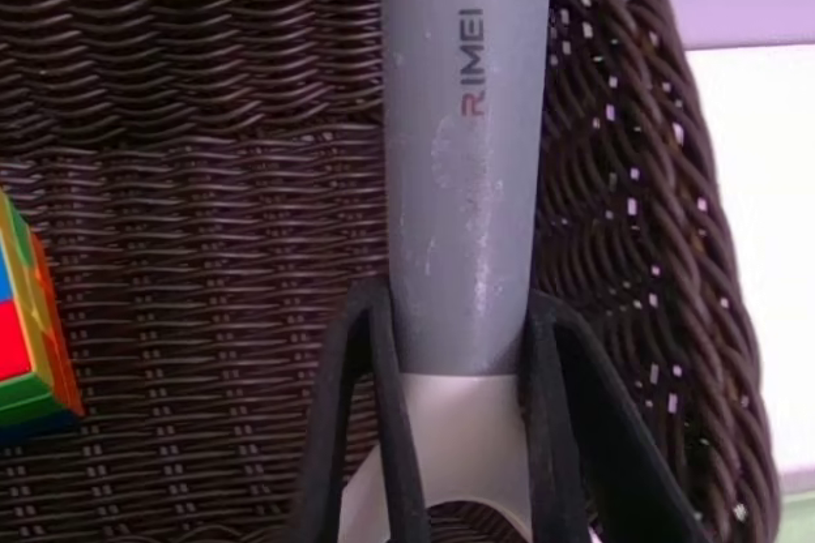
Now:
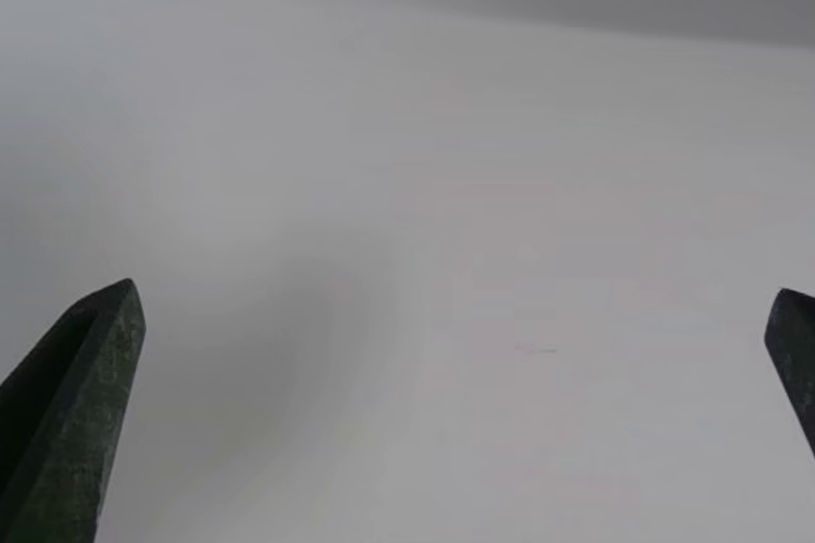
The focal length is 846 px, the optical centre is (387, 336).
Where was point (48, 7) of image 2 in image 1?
out of view
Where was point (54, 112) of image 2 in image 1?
out of view
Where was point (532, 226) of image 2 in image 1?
out of view
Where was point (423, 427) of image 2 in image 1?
out of view
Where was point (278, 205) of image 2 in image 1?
out of view
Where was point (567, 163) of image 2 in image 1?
out of view
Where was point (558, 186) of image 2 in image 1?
out of view
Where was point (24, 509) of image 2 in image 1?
on the gripper
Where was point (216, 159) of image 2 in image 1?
out of view
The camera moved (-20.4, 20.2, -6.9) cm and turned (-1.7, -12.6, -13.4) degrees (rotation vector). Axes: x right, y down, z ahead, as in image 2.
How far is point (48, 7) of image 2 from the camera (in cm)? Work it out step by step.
In image 1: out of view, so can't triangulate
Estimated depth ≈ 33.6 cm
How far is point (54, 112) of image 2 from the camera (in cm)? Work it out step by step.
In image 1: out of view, so can't triangulate
Estimated depth ≈ 32.4 cm
